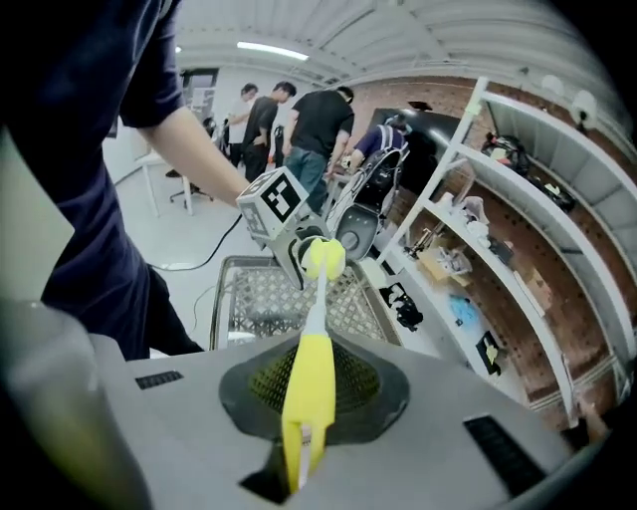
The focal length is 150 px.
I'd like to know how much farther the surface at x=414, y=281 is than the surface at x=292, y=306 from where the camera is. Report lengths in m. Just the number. 0.976
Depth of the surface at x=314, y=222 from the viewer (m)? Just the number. 0.268
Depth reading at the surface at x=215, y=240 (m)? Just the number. 1.309
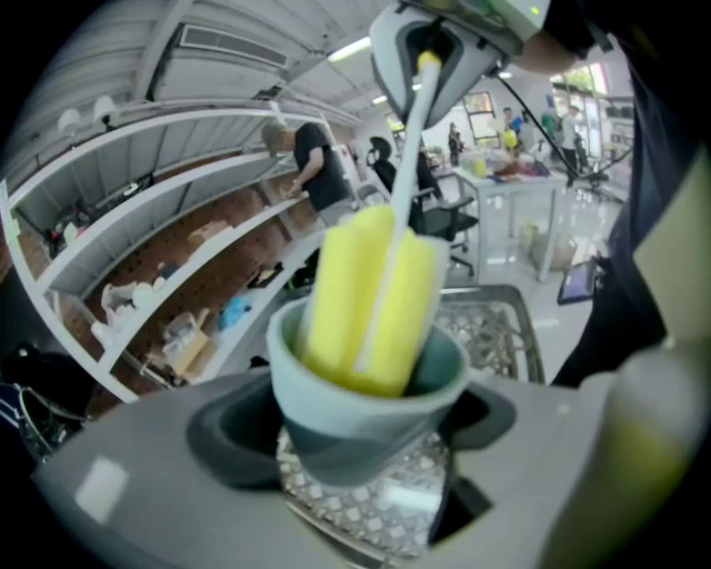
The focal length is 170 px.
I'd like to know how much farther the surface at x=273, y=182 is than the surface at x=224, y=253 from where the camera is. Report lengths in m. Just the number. 0.468
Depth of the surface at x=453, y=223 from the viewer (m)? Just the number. 0.960
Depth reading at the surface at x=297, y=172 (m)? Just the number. 2.020
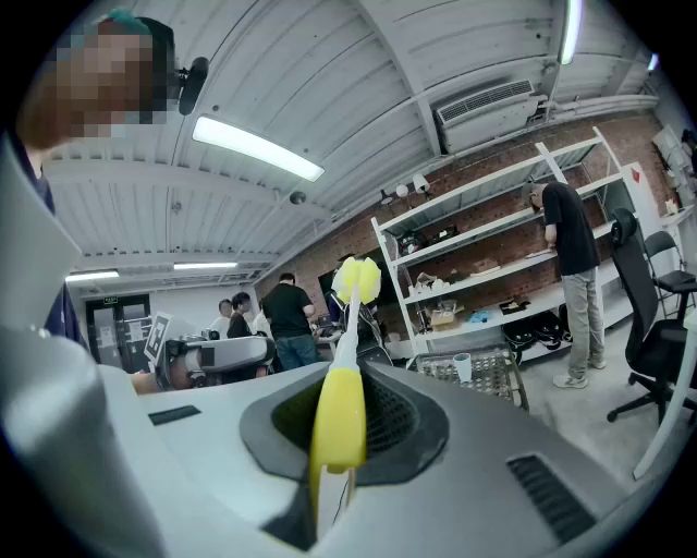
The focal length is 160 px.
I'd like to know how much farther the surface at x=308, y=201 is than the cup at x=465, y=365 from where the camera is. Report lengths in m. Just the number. 1.782
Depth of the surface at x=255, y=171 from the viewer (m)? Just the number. 1.485
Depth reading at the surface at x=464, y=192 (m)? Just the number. 1.260
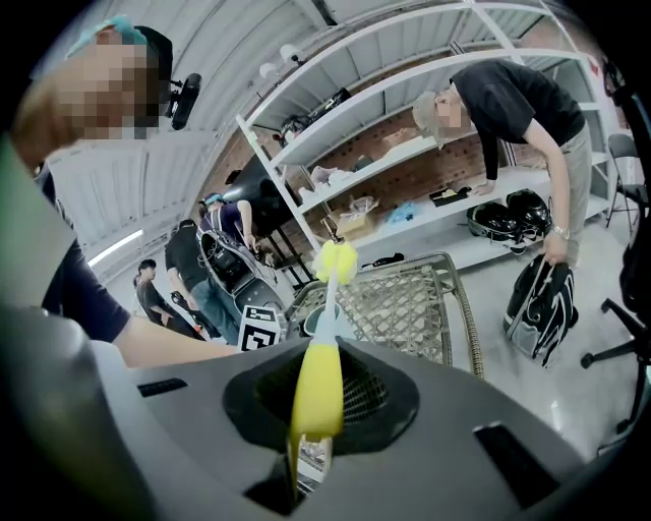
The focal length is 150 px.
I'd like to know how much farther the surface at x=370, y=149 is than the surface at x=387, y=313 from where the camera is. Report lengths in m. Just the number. 0.853
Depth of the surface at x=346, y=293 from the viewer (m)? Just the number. 0.538
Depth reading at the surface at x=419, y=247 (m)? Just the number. 1.319
